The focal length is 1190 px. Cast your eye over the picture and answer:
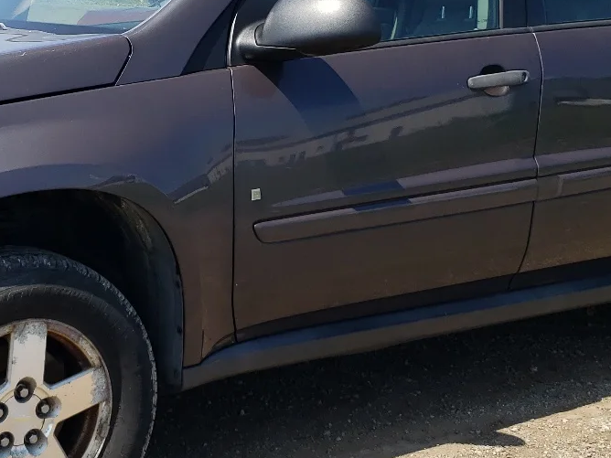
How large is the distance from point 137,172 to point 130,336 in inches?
16.5

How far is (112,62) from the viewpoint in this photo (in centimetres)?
301

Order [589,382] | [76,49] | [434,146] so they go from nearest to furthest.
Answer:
[76,49], [434,146], [589,382]

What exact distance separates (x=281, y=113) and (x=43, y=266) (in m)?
0.79

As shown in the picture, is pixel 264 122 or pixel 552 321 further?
pixel 552 321

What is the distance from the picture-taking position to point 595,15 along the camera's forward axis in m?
4.02

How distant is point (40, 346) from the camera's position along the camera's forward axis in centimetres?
285

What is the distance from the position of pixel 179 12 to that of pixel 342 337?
3.47 ft

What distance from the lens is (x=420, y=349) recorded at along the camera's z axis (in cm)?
471

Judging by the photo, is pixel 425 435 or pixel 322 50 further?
pixel 425 435

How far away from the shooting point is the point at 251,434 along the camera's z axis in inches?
151

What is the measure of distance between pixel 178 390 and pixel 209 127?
0.73 m

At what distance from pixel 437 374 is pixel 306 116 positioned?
5.06ft

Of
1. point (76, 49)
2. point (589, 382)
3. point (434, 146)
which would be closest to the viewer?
point (76, 49)

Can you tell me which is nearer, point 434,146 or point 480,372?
point 434,146

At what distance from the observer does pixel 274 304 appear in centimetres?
334

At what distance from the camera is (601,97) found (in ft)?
12.9

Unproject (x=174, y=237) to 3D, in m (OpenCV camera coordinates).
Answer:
(-0.34, 0.02, 3.07)

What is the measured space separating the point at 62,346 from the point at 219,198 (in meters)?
0.56

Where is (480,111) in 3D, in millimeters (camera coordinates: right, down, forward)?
(520, -355, 3622)

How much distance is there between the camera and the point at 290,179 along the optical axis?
3234 millimetres

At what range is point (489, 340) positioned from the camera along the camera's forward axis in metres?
4.86

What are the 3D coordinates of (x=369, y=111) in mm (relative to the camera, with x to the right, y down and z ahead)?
(177, -333, 3374)
